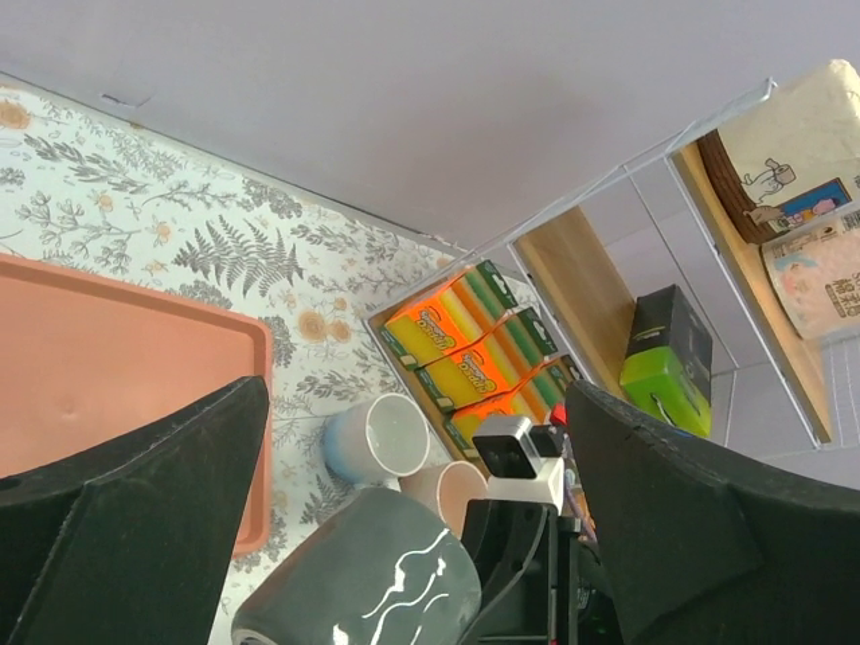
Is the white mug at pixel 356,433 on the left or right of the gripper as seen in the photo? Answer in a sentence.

From the hand's current position, the white mug at pixel 356,433 is to the left.

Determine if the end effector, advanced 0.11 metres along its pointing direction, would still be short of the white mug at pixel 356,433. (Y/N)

Y.

